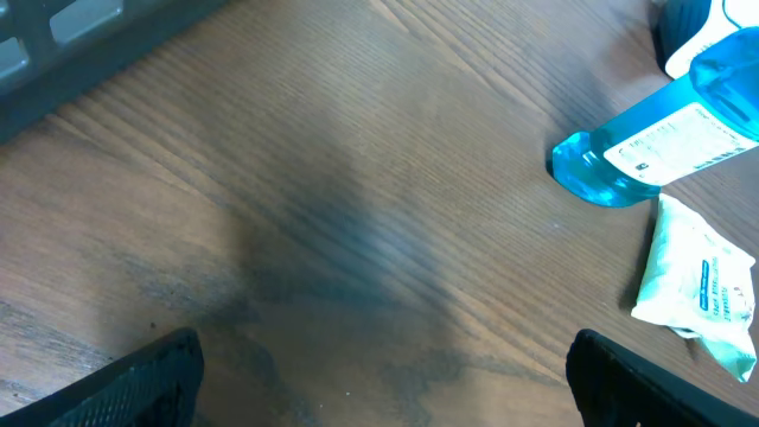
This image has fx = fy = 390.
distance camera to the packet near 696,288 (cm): 24.6
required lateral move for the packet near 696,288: right
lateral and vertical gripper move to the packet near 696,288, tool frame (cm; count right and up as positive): (20.3, -7.9)
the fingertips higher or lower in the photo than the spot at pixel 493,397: higher
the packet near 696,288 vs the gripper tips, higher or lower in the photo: higher
